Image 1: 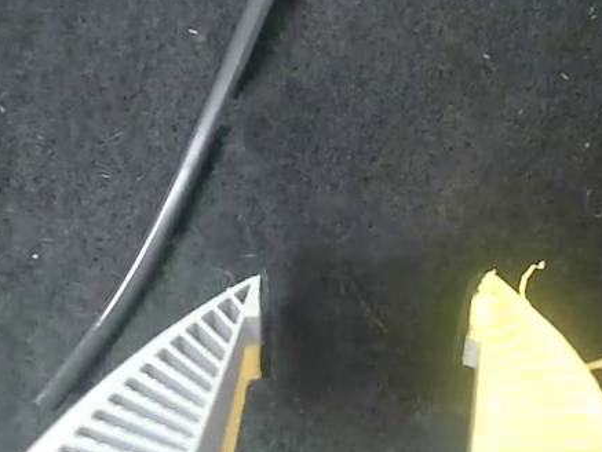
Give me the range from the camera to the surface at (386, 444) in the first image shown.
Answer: It's roughly 0.141 metres from the lens.
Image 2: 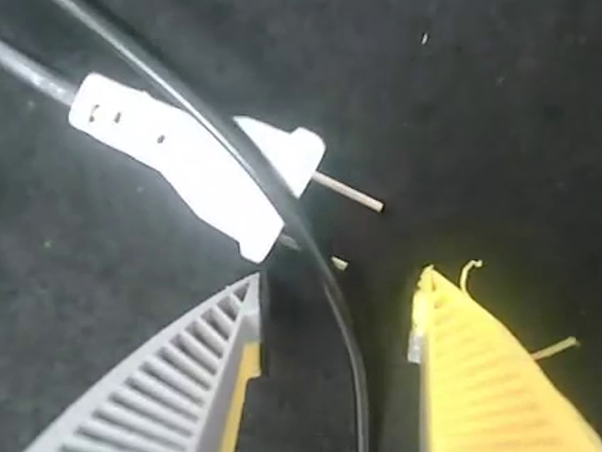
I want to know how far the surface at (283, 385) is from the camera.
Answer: Looks like 0.121 metres.
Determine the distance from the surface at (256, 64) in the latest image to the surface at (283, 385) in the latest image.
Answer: The distance is about 0.060 metres.
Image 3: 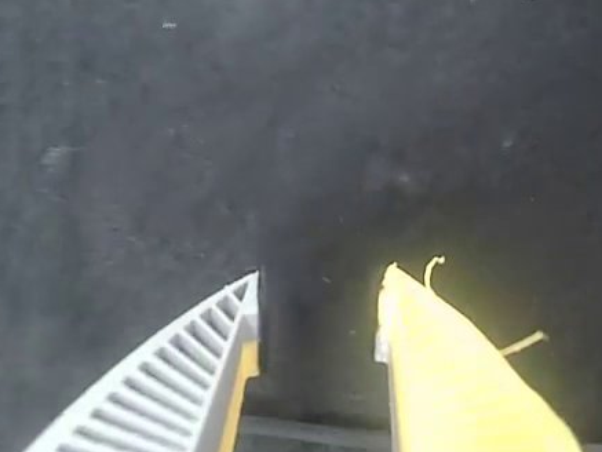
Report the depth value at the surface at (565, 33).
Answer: It's roughly 0.127 metres from the lens.
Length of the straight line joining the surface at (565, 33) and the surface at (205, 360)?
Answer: It comes to 0.097 metres.
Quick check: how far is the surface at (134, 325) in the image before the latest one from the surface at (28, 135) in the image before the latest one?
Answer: 0.039 metres or so.
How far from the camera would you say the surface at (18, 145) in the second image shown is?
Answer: Somewhere near 0.110 metres.
